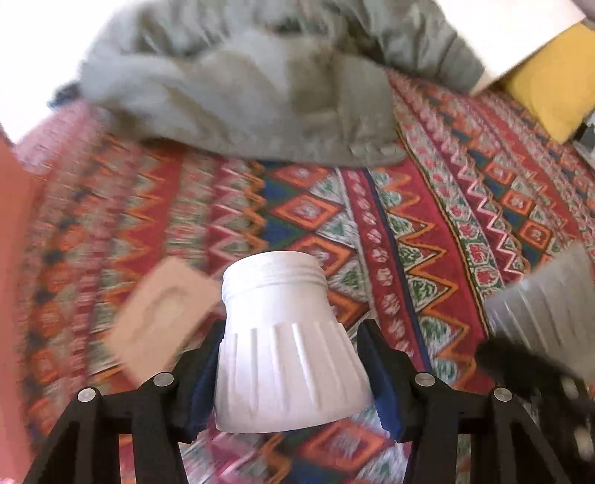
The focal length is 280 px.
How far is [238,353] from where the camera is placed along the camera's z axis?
0.078 meters

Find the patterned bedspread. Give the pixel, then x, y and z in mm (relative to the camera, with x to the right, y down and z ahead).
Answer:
(428,231), at (100, -15, 195)

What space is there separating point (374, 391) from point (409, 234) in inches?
5.64

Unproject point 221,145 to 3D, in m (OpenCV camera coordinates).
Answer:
(-0.067, -0.094, 0.228)

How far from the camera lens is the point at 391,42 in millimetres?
285

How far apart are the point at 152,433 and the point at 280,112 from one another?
0.223 meters

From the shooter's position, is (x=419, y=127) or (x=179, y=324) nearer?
(x=179, y=324)

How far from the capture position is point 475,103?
31.7 cm

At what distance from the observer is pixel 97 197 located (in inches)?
8.68

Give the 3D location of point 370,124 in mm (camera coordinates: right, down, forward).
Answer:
(67, -115, 228)

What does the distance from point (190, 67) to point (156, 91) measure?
0.044 meters

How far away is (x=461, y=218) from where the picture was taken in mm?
202

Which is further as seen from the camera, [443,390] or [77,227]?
[77,227]

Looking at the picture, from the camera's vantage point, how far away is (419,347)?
0.151 m

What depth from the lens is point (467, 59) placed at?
0.276 m

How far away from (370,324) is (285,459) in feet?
0.316

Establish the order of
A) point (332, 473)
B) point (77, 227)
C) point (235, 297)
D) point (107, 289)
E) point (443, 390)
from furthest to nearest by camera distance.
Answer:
point (77, 227) → point (107, 289) → point (332, 473) → point (235, 297) → point (443, 390)

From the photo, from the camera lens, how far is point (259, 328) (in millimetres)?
81
